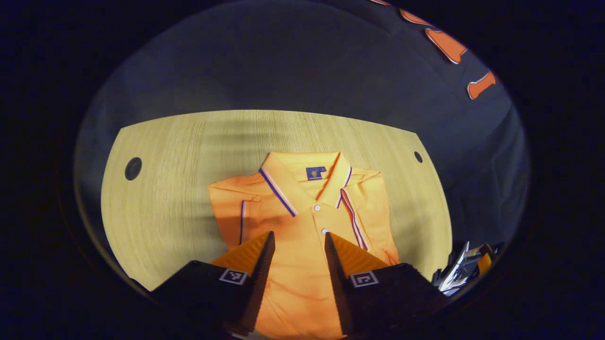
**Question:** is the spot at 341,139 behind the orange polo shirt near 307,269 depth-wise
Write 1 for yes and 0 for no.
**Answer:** 1

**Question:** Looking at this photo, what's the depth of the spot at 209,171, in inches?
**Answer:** Around 8.8 in.

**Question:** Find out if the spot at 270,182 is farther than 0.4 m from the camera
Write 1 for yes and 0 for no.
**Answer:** 0

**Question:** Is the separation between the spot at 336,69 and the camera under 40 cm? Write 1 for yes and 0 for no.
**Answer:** 1

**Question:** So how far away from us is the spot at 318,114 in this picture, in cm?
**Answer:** Around 35.6 cm.

